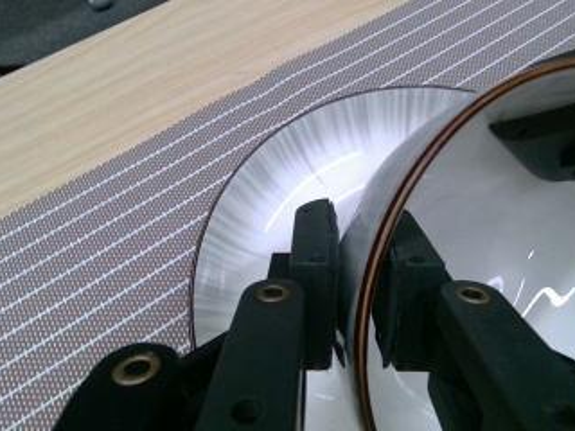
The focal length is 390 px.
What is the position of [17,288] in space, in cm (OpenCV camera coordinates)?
(-12.8, 3.5, 19.4)

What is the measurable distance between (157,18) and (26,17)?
1.459 metres

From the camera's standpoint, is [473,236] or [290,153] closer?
[473,236]

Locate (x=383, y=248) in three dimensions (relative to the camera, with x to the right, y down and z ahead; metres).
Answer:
(0.017, 0.006, 0.069)

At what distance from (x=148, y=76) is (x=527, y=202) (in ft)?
0.748

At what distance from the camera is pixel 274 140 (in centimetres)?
17.6

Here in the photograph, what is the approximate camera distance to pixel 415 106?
18.2 cm

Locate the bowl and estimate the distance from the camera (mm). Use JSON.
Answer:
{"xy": [550, 270], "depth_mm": 122}

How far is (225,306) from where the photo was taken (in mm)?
155

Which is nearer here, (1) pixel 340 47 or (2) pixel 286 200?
(2) pixel 286 200

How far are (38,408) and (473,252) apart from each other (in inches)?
7.21

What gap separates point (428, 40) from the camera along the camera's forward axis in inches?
9.39

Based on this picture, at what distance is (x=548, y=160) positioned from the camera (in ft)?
0.303

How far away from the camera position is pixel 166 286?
0.185 metres

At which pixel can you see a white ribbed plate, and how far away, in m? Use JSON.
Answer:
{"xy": [297, 171], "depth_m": 0.185}

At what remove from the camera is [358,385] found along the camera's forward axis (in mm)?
65

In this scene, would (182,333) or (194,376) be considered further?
(182,333)

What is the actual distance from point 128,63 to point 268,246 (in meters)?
0.171

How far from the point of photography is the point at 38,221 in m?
0.211
